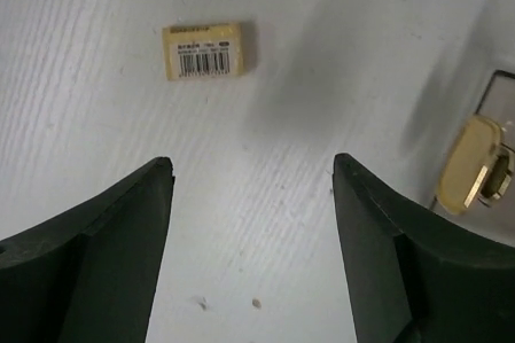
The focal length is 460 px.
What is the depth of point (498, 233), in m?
0.22
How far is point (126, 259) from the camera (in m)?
0.10
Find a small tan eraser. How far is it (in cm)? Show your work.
Pixel: (199, 52)
Opposite edges: (164, 53), (241, 49)
Span in the image = √((241 − 164)² + (53 − 49)²) = 77 px
Real span ≈ 3.2 cm
Distance = focal length × real span ÷ span in the image = 460 × 3.2 ÷ 77 = 19.1 cm
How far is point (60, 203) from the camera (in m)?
0.21
